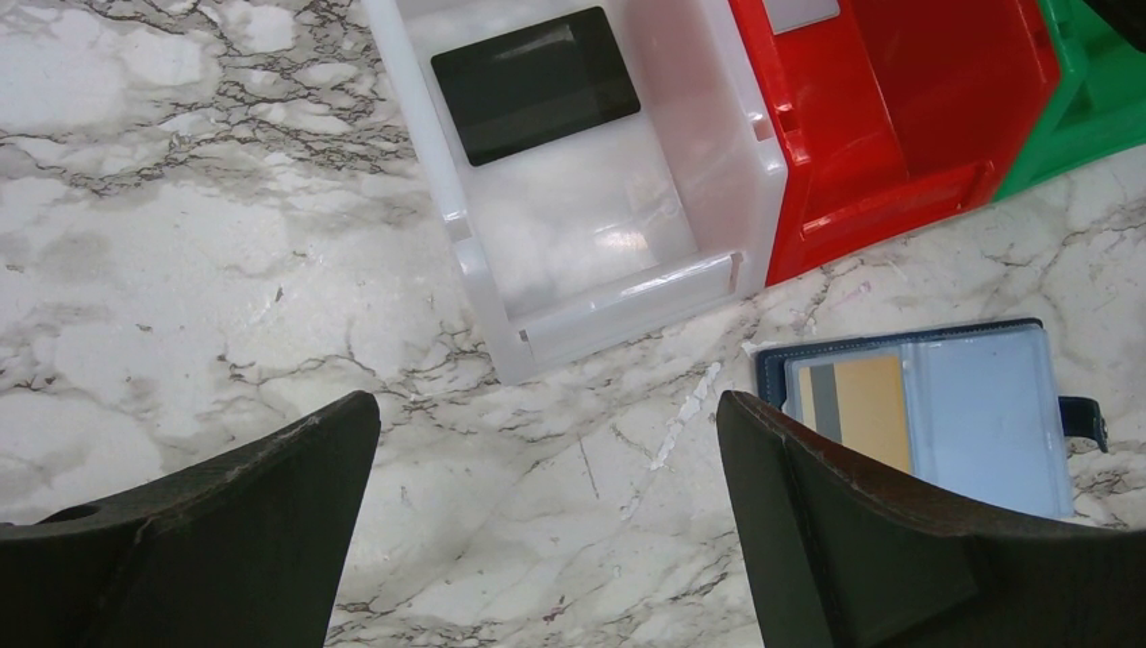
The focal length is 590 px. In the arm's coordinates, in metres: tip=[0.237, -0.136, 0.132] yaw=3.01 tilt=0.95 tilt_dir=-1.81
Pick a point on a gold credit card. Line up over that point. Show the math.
Gold credit card: pixel (853, 405)
Going straight down, the gripper lands at: (523, 389)
Offset right in the picture ≈ 0.157 m
Offset up in the picture ≈ -0.010 m
Picture right, in the arm's axes = (cos(yaw), sin(yaw)) = (cos(3.01), sin(3.01)) = (-0.991, 0.131)
Picture up, in the arm's axes = (-sin(yaw), cos(yaw)) = (-0.131, -0.991)
Move = offset right × picture right + offset up × picture up = 0.157 × (-0.991, 0.131) + (-0.010) × (-0.131, -0.991) = (-0.154, 0.030) m
Goal = tip + move = (0.237, -0.136) + (-0.154, 0.030) = (0.083, -0.106) m
Distance to move = √((-0.154)² + 0.030²) = 0.157 m
Lined up already (within 0.02 m)? 0.157 ≥ 0.02, so no
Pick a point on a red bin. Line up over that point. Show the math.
Red bin: pixel (908, 84)
Going straight down, the gripper lands at: (523, 389)
Offset right in the picture ≈ 0.180 m
Offset up in the picture ≈ 0.143 m
Picture right, in the arm's axes = (cos(yaw), sin(yaw)) = (cos(3.01), sin(3.01)) = (-0.991, 0.131)
Picture up, in the arm's axes = (-sin(yaw), cos(yaw)) = (-0.131, -0.991)
Move = offset right × picture right + offset up × picture up = 0.180 × (-0.991, 0.131) + 0.143 × (-0.131, -0.991) = (-0.197, -0.118) m
Goal = tip + move = (0.237, -0.136) + (-0.197, -0.118) = (0.040, -0.254) m
Distance to move = √((-0.197)² + (-0.118)²) = 0.230 m
Lined up already (within 0.02 m)? 0.230 ≥ 0.02, so no
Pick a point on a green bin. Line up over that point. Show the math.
Green bin: pixel (1092, 124)
Going straight down, the gripper lands at: (523, 389)
Offset right in the picture ≈ 0.251 m
Offset up in the picture ≈ 0.117 m
Picture right, in the arm's axes = (cos(yaw), sin(yaw)) = (cos(3.01), sin(3.01)) = (-0.991, 0.131)
Picture up, in the arm's axes = (-sin(yaw), cos(yaw)) = (-0.131, -0.991)
Move = offset right × picture right + offset up × picture up = 0.251 × (-0.991, 0.131) + 0.117 × (-0.131, -0.991) = (-0.264, -0.083) m
Goal = tip + move = (0.237, -0.136) + (-0.264, -0.083) = (-0.027, -0.219) m
Distance to move = √((-0.264)² + (-0.083)²) = 0.277 m
Lined up already (within 0.02 m)? 0.277 ≥ 0.02, so no
